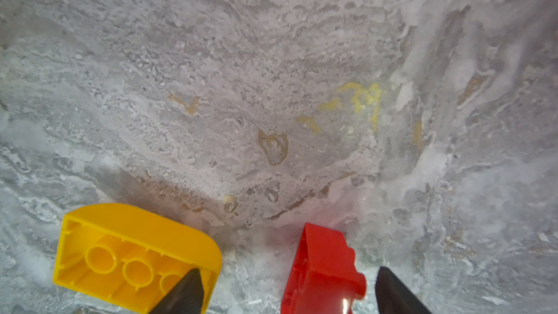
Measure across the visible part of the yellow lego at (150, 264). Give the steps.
Real size ~ 6.4 cm
Edges: (60, 233), (214, 286)
Apparent size = sqrt((214 - 60)**2 + (286 - 233)**2) = 163 px
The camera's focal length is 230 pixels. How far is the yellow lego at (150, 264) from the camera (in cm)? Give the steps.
Depth = focal length * real size / apparent size = 230 * 6.4 / 163 = 9.0 cm
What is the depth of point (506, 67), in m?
0.097
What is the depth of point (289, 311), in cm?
10.8
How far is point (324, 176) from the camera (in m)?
0.109
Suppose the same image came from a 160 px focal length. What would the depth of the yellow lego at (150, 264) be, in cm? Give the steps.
Depth = focal length * real size / apparent size = 160 * 6.4 / 163 = 6.3 cm
